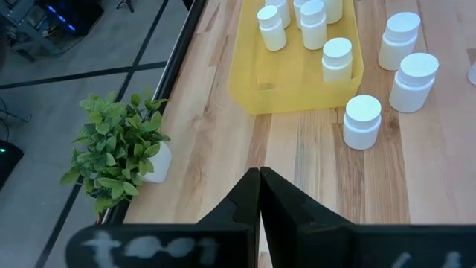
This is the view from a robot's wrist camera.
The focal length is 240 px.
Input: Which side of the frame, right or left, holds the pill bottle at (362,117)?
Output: right
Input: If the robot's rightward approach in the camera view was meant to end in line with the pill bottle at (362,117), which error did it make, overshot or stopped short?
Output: stopped short
